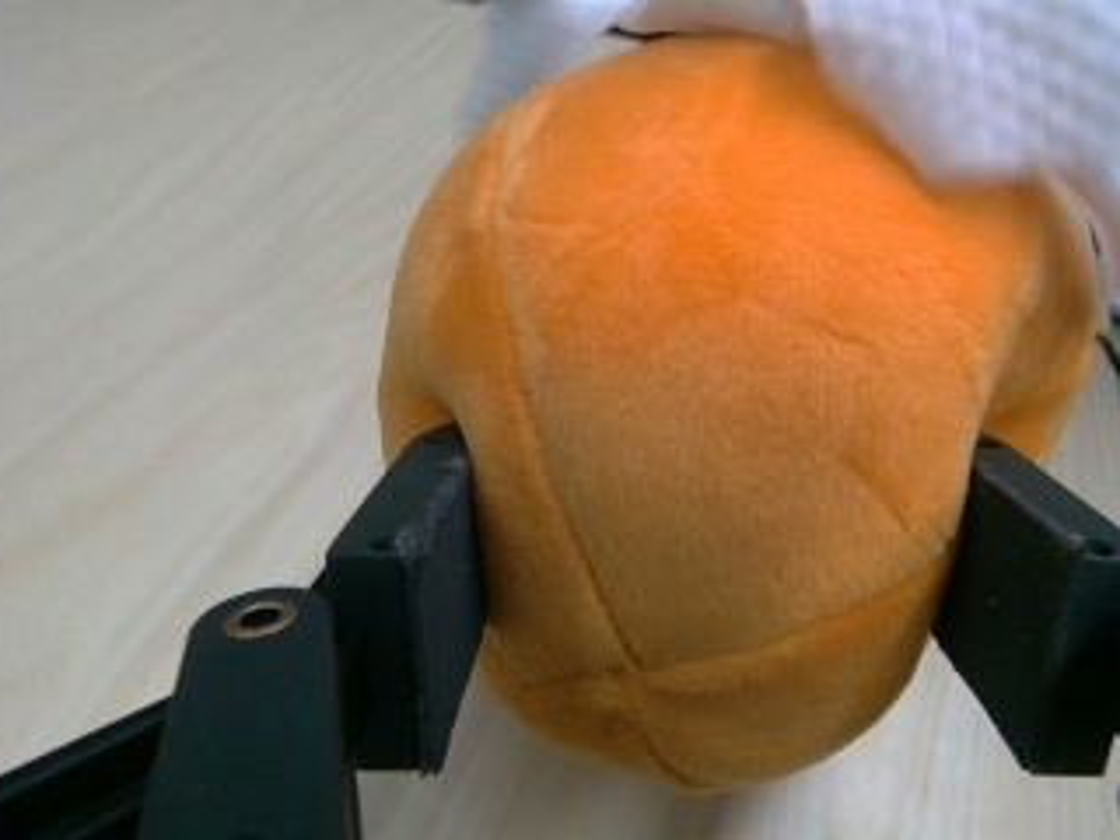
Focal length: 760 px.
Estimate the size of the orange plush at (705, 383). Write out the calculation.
True size ≈ 8.0 cm
Opposite edges: (525, 720), (851, 113)
Size in pixels = √((851 - 525)² + (720 - 113)²) = 689 px
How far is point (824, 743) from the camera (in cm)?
9.0
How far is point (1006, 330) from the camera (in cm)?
8.2
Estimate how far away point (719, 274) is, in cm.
7.7
